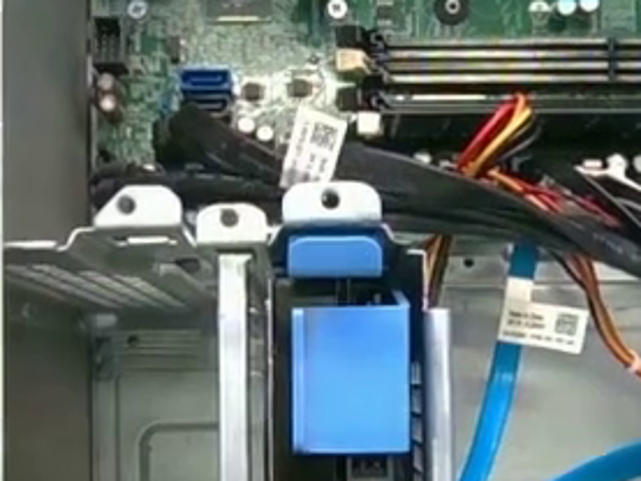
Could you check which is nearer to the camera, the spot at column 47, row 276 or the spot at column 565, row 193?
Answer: The spot at column 47, row 276.
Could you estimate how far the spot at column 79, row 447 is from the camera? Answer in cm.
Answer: 29.0 centimeters.
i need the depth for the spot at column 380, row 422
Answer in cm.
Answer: 16.0 centimeters.
